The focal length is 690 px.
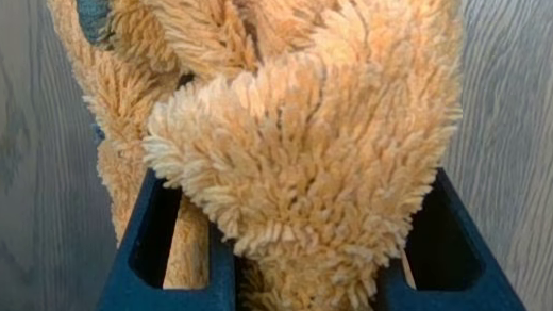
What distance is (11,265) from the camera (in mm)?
568

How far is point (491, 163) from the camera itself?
0.557 meters

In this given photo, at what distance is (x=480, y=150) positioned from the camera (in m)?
0.553

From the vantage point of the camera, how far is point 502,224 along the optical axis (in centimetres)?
57.3

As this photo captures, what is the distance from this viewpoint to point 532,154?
0.556 meters

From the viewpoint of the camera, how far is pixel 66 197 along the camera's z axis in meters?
0.550

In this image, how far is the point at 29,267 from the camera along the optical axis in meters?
0.569

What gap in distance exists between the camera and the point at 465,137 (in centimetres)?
55.0

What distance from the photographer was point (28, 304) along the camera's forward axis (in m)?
0.579
